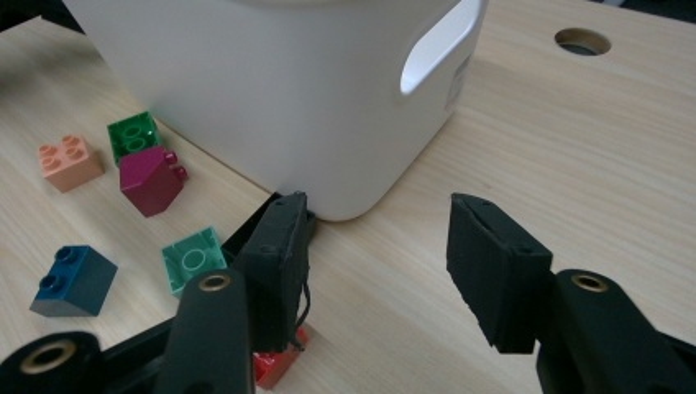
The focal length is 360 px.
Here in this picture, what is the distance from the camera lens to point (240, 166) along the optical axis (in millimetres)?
239

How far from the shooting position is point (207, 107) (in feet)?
0.656

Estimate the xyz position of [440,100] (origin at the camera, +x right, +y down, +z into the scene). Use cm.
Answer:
(5.8, -6.0, 22.4)

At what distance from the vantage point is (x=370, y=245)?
0.223m

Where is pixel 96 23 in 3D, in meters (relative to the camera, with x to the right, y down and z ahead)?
(-0.152, -0.105, 0.214)

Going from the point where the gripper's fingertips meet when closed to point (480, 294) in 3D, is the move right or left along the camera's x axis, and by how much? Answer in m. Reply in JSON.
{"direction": "right", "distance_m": 0.022}

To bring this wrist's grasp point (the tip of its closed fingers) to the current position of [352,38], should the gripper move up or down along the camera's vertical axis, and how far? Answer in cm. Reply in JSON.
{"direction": "up", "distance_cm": 6.0}

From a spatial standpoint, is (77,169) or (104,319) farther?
(77,169)

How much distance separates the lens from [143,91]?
10.09 inches

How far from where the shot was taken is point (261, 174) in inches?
8.77

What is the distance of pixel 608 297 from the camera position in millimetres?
62

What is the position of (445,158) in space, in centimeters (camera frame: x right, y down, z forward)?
(7.2, -2.8, 26.2)

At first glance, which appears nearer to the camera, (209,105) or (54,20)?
(209,105)

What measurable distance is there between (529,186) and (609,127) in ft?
0.309

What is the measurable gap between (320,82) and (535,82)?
0.254m

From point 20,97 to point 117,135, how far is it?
0.157 m

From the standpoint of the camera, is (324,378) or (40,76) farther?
(40,76)

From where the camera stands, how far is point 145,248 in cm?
23.1

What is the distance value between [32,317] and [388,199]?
226mm

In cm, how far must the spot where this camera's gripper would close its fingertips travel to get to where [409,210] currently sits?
12.8

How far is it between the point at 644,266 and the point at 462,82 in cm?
15.7

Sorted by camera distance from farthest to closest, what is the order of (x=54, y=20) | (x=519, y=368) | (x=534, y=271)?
(x=54, y=20) → (x=519, y=368) → (x=534, y=271)

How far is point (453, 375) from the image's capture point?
178 mm

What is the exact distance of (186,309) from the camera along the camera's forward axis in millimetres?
60

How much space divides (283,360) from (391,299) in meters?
0.067

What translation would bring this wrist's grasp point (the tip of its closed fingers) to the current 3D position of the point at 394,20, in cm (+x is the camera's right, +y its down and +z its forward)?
(0.8, -7.0, 1.5)

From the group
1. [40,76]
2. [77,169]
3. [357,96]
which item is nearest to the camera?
[357,96]
